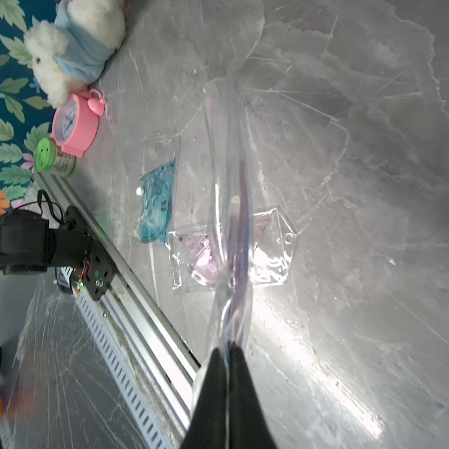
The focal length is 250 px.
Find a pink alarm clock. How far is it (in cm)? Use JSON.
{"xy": [75, 125], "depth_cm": 49.6}
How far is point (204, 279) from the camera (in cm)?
33.8
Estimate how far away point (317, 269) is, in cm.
26.5
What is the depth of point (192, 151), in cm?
38.0
